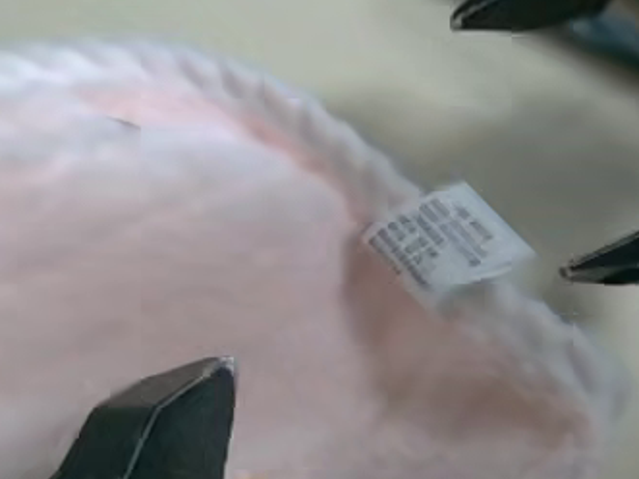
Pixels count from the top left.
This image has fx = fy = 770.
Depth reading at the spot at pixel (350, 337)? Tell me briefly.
Close to 18.2 cm.
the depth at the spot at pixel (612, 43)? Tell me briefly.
36.3 cm.
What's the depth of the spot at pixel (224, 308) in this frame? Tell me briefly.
Close to 18.0 cm.
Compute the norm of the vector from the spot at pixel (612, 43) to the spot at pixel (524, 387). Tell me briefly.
Roughly 24.8 cm in a straight line.
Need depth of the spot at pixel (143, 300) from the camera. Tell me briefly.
17.7 cm.
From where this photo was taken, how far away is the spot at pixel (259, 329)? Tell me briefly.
17.8 cm, roughly.
